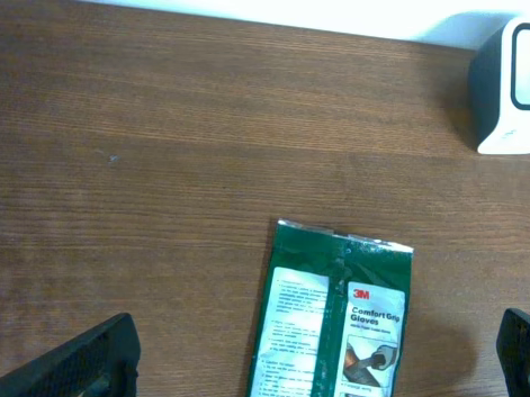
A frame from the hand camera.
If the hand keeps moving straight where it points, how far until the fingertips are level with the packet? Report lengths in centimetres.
19.6 cm

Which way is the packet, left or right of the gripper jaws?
right

